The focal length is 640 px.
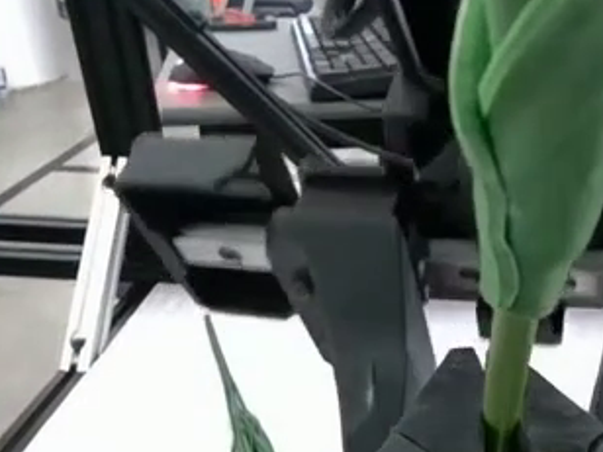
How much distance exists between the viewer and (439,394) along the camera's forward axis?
0.269 feet

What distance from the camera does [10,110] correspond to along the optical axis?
391.9 cm

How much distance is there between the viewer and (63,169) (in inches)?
121.40

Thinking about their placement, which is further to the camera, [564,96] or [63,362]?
[63,362]

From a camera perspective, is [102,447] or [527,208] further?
[102,447]

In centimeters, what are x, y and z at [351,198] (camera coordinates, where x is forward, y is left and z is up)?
(13.2, -1.1, 0.6)

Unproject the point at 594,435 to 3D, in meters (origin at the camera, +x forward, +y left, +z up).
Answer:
(0.066, -0.033, -0.024)

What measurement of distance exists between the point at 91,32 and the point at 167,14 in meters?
0.05

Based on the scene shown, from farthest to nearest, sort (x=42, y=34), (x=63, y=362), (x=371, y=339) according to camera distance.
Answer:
(x=42, y=34), (x=63, y=362), (x=371, y=339)

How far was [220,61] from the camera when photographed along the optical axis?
0.45m

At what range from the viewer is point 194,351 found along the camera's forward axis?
0.45 m

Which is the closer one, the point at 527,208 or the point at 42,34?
the point at 527,208

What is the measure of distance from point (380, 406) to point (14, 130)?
150.55 inches

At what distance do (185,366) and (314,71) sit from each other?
45.2cm

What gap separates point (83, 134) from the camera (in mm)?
3522

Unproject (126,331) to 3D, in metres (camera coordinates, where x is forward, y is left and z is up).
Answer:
(0.473, 0.121, -0.076)

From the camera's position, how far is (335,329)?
0.13 m

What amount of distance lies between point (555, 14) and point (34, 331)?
206.2 centimetres

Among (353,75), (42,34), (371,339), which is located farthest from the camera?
(42,34)

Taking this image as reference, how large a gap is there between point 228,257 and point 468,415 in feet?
0.30

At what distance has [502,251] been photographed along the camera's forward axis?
7.8 cm

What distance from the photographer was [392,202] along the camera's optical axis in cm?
12.9

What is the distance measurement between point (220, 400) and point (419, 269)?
0.953 feet
